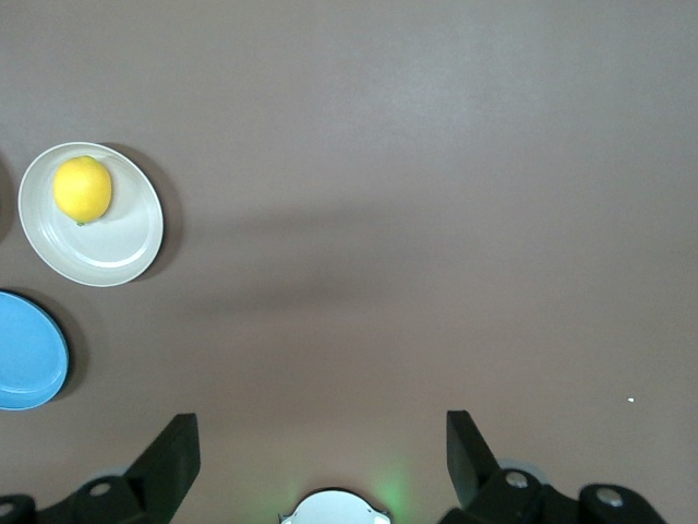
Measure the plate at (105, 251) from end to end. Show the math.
Physical size ≈ 19.9 cm
Opposite edges: (36, 159), (145, 268)
Apparent size = √((145 - 36)² + (268 - 159)²) = 154 px
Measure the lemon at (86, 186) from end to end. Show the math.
Physical size ≈ 7.1 cm
Opposite edges: (56, 202), (109, 175)
Apparent size = √((109 - 56)² + (202 - 175)²) = 59 px
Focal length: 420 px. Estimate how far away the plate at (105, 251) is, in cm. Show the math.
Depth = focal length · physical size / apparent size = 420 · 19.9 / 154 = 54.3 cm
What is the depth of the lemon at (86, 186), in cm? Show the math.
Depth = focal length · physical size / apparent size = 420 · 7.1 / 59 = 50.5 cm
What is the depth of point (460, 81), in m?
0.532
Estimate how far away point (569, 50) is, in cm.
51.8
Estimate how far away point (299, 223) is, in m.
0.586
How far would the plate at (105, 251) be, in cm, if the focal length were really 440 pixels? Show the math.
Depth = focal length · physical size / apparent size = 440 · 19.9 / 154 = 56.9 cm
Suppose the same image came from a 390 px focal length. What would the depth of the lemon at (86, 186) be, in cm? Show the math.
Depth = focal length · physical size / apparent size = 390 · 7.1 / 59 = 46.9 cm
